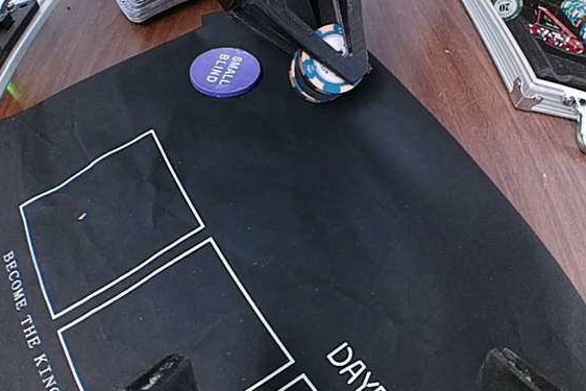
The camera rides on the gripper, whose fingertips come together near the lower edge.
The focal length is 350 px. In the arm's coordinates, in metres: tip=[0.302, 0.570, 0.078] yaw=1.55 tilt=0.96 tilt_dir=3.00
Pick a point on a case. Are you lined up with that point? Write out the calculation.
Case: at (547, 80)
Spot straight below the gripper: (318, 378)
Offset right in the image ≈ 0.172 m
Offset up in the image ≈ 0.186 m
Image right, in the arm's axes = (cos(yaw), sin(yaw)) = (cos(1.55), sin(1.55)) = (0.021, 1.000)
Image up, in the arm's axes = (-sin(yaw), cos(yaw)) = (-1.000, 0.021)
Move = offset right · image right + offset up · image up = 0.172 · (0.021, 1.000) + 0.186 · (-1.000, 0.021) = (-0.182, 0.176) m
Goal = tip + move = (0.302, 0.570) + (-0.182, 0.176) = (0.120, 0.746) m
Distance to move = √((-0.182)² + 0.176²) = 0.253 m
Lined up (within 0.02 m)? 0.253 ≥ 0.02, so no
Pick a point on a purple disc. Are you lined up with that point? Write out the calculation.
Purple disc: at (222, 73)
Spot straight below the gripper: (318, 378)
Offset right in the image ≈ -0.063 m
Offset up in the image ≈ 0.172 m
Image right, in the arm's axes = (cos(yaw), sin(yaw)) = (cos(1.55), sin(1.55)) = (0.021, 1.000)
Image up, in the arm's axes = (-sin(yaw), cos(yaw)) = (-1.000, 0.021)
Move = offset right · image right + offset up · image up = -0.063 · (0.021, 1.000) + 0.172 · (-1.000, 0.021) = (-0.173, -0.059) m
Goal = tip + move = (0.302, 0.570) + (-0.173, -0.059) = (0.129, 0.511) m
Distance to move = √((-0.173)² + (-0.059)²) = 0.183 m
Lined up (within 0.02 m)? 0.183 ≥ 0.02, so no
